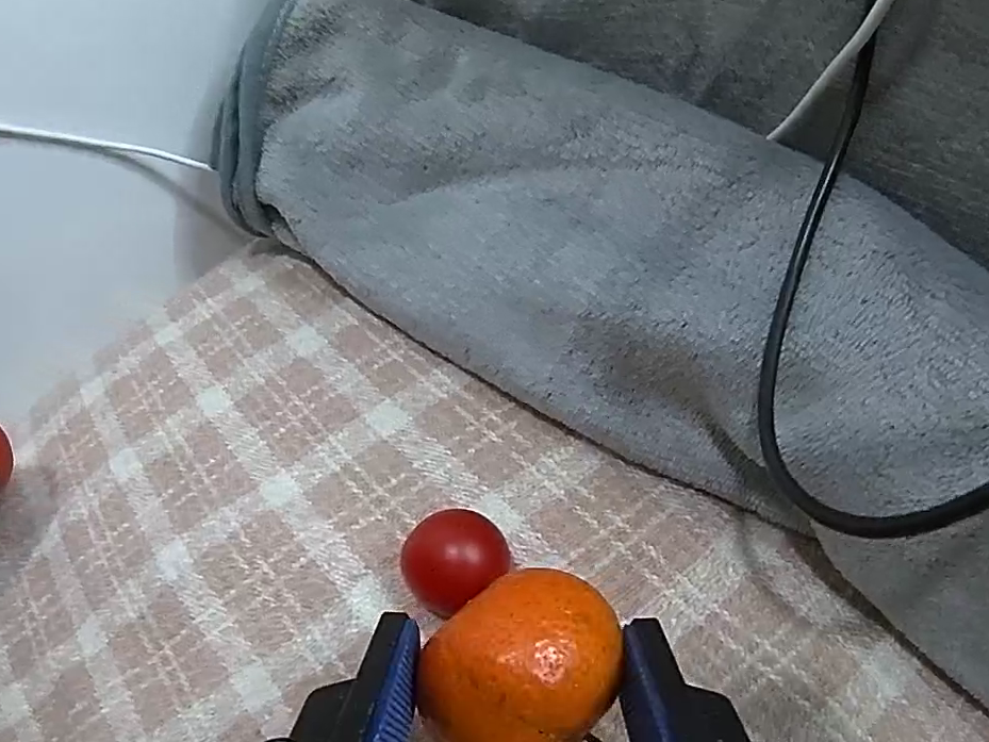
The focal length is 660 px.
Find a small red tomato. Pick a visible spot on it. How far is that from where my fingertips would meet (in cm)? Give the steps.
Where the fingertips would meet: at (517, 650), depth ≈ 12.9 cm
Small red tomato: at (455, 553), depth ≈ 14.4 cm
Forward = object depth - fingertip depth = 14.4 - 12.9 = 1.5 cm
Right of the fingertips ≈ -1.4 cm
Down from the fingertips ≈ -1.8 cm
Total distance = √(forward² + right² + down²) = √(1.5² + (-1.4)² + (-1.8)²) = 2.7 cm
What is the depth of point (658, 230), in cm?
14.8
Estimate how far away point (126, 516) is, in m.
0.184
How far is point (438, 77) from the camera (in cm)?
18.3
